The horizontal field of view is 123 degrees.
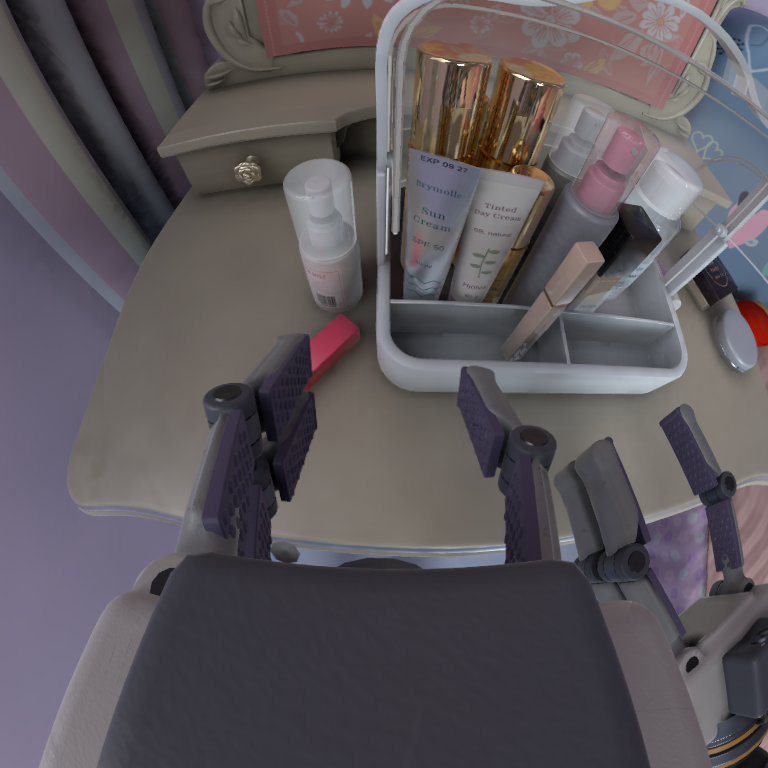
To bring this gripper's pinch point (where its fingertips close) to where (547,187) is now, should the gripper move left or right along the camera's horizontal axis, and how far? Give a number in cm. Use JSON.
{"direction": "right", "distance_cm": 9.0}

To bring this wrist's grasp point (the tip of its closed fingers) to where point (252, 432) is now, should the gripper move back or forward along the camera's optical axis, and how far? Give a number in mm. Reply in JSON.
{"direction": "back", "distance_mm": 39}

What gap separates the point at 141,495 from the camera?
9.20 inches

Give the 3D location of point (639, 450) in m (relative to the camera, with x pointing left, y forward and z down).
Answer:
(-0.219, 0.248, 0.057)

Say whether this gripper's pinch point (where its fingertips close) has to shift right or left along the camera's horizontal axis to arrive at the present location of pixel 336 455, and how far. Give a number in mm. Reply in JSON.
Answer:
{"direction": "left", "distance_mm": 34}

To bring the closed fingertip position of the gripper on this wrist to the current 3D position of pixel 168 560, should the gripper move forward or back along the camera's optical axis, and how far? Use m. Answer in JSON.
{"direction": "back", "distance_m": 0.089}

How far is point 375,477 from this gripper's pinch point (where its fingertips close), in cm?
12.5

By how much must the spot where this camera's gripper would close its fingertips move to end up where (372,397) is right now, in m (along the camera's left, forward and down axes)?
(0.009, 0.129, 0.002)

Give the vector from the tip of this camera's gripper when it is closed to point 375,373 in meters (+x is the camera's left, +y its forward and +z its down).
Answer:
(0.007, 0.135, -0.016)

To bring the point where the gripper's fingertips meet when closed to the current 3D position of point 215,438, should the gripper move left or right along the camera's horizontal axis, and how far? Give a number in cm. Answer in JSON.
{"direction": "left", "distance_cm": 3.9}

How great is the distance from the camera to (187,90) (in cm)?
37.3

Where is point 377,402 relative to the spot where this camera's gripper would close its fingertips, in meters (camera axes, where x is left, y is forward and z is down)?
(0.005, 0.128, 0.006)

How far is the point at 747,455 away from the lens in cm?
24.2

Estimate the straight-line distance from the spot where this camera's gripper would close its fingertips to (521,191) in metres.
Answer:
0.12

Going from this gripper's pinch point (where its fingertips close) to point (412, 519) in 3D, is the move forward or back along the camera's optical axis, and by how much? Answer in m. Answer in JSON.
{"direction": "forward", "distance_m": 0.102}

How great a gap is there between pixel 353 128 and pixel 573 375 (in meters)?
0.32

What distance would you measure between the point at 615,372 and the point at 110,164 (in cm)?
60.4

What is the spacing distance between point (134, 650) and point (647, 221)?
0.887ft

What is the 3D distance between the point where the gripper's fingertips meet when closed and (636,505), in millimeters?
109

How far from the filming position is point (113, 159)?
304mm
